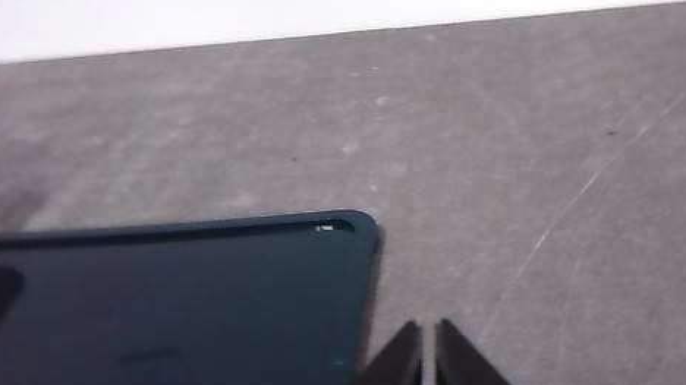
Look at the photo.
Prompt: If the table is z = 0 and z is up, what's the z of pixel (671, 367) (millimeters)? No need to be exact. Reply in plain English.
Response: It's 0 millimeters up.

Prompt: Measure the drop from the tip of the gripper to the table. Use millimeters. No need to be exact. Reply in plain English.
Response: The drop is 133 millimeters.

